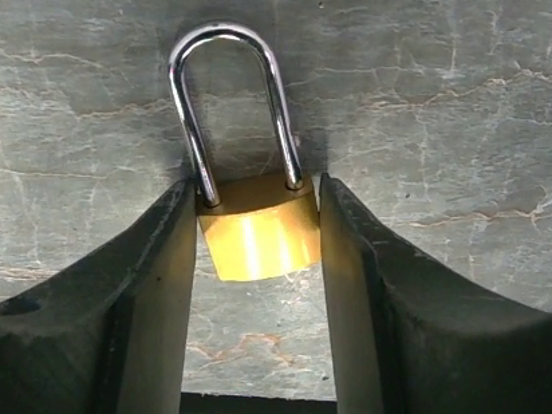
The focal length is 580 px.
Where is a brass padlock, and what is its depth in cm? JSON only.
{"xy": [257, 213], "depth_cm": 14.2}
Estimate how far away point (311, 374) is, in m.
0.217
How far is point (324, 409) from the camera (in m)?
0.238
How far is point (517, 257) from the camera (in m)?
0.188
